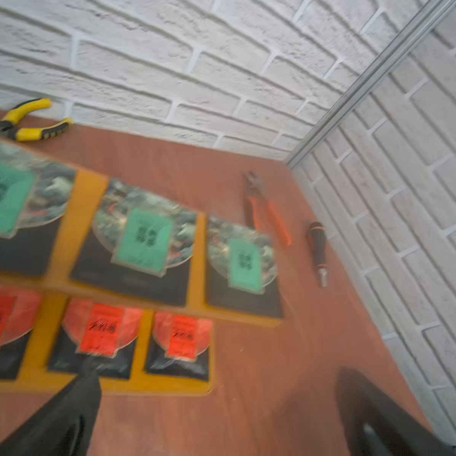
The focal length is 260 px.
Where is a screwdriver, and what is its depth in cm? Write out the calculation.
Position in the image: (315, 235)
Endpoints: (313, 221), (325, 287)
Apparent span = √((325 − 313)² + (287 − 221)²) = 67 px
True span ≈ 14.3 cm
Depth = focal length × true span ÷ apparent span = 260 × 14.3 ÷ 67 = 55.5 cm
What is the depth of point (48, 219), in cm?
17.1
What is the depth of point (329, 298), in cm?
54.3
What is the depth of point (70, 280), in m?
0.164
